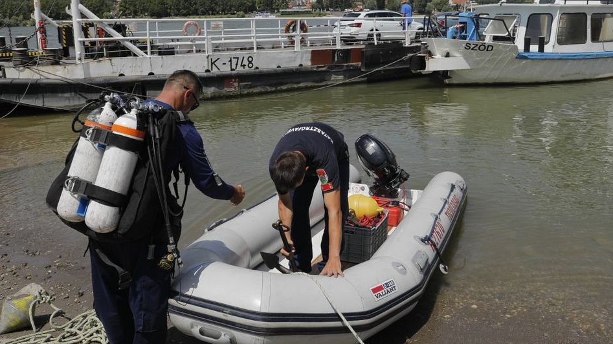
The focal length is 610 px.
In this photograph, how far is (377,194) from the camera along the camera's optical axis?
628cm

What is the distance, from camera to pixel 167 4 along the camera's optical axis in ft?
158

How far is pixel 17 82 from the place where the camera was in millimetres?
13010

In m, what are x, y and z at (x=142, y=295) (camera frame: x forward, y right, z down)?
(3.35, -0.89, 0.67)

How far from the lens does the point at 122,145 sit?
10.1 ft

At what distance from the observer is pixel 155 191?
3.25m

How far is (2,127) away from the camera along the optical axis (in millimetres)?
12551

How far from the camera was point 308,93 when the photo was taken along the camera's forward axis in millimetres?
16627

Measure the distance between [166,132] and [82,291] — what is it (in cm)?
234

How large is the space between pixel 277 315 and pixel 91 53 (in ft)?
39.6

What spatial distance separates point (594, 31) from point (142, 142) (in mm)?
17309

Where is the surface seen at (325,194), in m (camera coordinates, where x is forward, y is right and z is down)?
(3.76, 0.12, 0.14)

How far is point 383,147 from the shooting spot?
20.0 feet

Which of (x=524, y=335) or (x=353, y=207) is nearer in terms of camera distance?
(x=524, y=335)

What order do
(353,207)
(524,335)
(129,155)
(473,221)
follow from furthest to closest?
(473,221)
(353,207)
(524,335)
(129,155)

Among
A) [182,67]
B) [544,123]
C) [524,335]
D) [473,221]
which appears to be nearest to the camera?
[524,335]

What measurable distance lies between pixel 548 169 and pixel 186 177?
6535 millimetres

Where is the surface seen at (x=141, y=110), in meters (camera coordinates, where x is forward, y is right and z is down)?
(3.13, -0.84, -0.31)

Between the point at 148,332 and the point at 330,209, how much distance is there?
1.27 meters

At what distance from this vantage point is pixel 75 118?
11.6 ft

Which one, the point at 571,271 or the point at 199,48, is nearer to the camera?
the point at 571,271

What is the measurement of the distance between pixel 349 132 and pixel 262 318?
8.34 m
